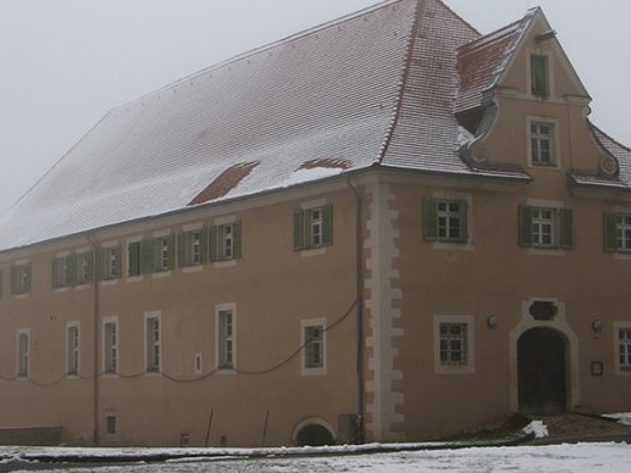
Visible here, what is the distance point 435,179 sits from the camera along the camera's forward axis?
2966 cm

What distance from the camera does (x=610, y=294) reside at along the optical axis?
32.3 m

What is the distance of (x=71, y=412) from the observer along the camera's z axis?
1622 inches

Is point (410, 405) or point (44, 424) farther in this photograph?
point (44, 424)

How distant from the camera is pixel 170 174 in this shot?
3999 centimetres

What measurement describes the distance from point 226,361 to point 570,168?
1003 centimetres

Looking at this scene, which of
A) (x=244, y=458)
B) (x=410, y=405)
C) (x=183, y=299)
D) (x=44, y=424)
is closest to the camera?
(x=244, y=458)

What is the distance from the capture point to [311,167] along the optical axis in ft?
103

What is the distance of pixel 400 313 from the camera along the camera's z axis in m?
28.8

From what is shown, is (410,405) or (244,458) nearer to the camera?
(244,458)

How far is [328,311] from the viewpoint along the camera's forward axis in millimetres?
30066

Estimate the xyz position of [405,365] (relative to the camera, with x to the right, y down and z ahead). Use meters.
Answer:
(1.98, 2.82, 28.72)

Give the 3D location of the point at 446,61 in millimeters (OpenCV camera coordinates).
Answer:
(3395, -4556, 33959)

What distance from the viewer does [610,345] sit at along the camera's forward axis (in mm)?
32081

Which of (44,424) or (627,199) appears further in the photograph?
(44,424)

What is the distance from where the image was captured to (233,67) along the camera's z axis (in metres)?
43.9

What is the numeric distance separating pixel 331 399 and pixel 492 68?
9022 millimetres

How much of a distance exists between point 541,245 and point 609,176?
303 cm

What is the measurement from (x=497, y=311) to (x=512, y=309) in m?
0.45

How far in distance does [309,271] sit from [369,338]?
2.83m

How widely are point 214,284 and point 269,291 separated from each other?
107 inches

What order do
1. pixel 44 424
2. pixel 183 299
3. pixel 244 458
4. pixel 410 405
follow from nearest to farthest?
1. pixel 244 458
2. pixel 410 405
3. pixel 183 299
4. pixel 44 424

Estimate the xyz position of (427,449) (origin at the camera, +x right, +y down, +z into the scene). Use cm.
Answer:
(210, 399, 2454)
